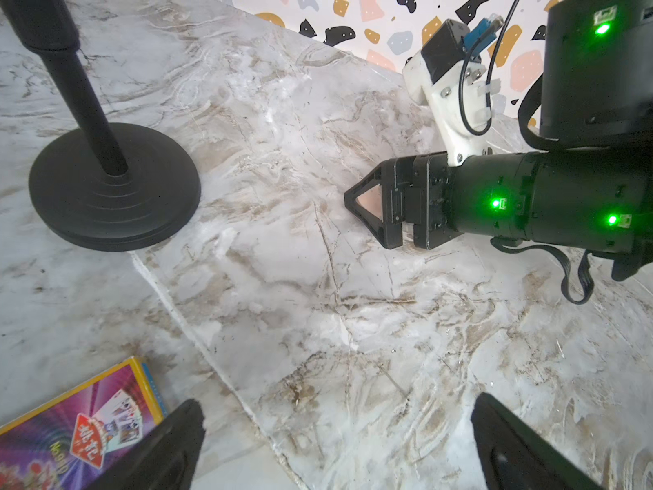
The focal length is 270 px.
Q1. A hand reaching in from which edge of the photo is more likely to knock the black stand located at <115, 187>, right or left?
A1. Left.

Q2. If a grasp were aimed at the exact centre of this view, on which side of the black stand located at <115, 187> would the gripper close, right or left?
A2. Right.

